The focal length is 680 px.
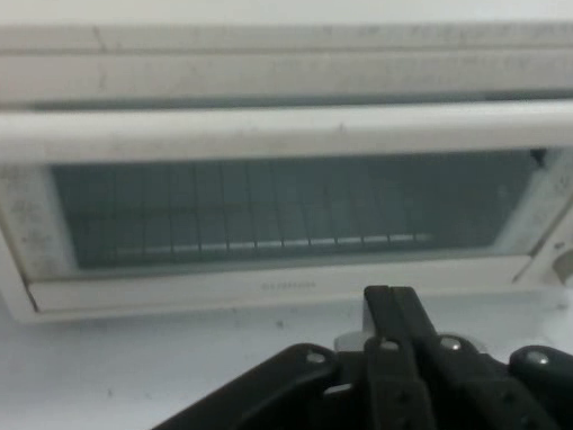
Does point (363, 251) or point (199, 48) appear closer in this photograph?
point (199, 48)

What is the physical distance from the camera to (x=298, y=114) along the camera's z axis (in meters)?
0.324

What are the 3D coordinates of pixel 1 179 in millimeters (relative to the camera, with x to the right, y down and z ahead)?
(-168, -21, 403)

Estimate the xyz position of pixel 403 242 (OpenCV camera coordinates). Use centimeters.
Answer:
(9.2, 2.2, 53.8)

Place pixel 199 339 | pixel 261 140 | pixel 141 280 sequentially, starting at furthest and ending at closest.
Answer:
1. pixel 199 339
2. pixel 141 280
3. pixel 261 140

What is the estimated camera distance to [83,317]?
21.48 inches

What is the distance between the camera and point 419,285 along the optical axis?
56.6 centimetres

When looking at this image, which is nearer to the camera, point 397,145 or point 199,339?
point 397,145

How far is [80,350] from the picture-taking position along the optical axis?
56.1cm

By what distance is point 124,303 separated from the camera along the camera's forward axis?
532mm

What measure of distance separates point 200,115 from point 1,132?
0.289 ft

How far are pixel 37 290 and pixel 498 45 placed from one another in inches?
14.14

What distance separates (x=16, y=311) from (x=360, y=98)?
0.322 metres

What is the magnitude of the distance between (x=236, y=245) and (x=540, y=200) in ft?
0.768

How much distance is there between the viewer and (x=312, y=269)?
1.727 ft

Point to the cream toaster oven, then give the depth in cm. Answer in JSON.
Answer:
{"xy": [278, 66], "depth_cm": 35.1}

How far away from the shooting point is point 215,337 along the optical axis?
0.578 m

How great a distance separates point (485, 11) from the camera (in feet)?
1.153
